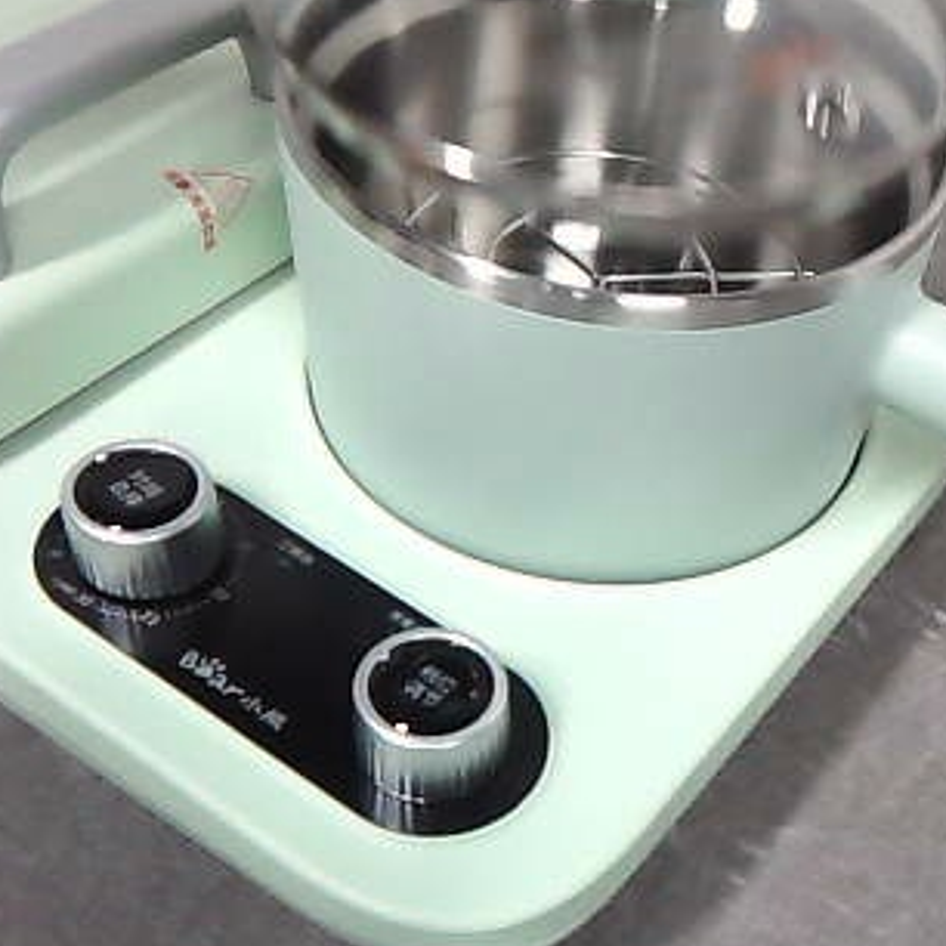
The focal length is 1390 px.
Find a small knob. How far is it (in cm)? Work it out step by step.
Position in the image: (143, 514)
Endpoints: (130, 444), (155, 596)
Apparent size = √((155 − 130)² + (596 − 444)²) = 154 px
Real size ≈ 3.6 cm
Depth = focal length × real size / apparent size = 1390 × 3.6 / 154 = 32.5 cm
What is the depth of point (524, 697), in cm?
31.7
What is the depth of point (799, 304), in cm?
28.8
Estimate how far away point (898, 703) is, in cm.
40.2
